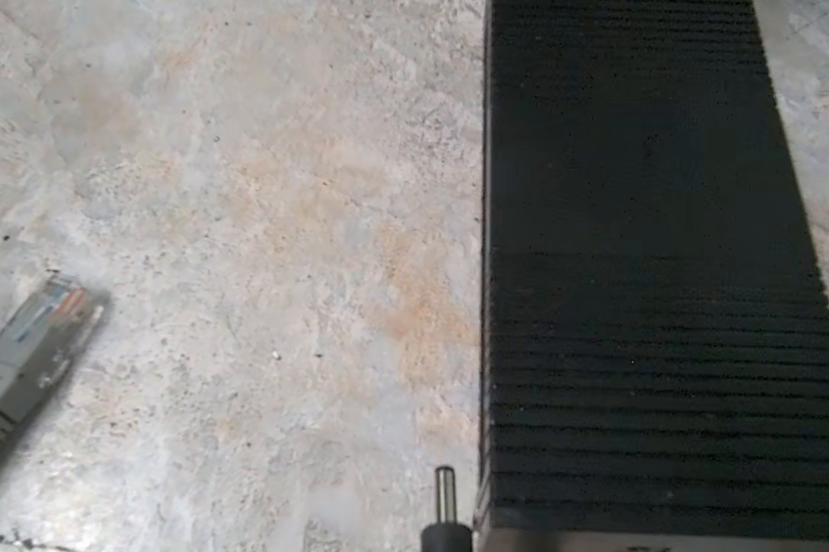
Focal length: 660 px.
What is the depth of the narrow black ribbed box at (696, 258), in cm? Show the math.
True span ≈ 6.7 cm
Opposite edges: (482, 255), (817, 261)
Apparent span = √((817 − 482)² + (261 − 255)²) = 335 px
Depth = focal length × true span ÷ apparent span = 660 × 6.7 ÷ 335 = 13.2 cm
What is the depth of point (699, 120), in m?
0.15
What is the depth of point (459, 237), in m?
0.17
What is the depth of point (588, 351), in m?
0.12
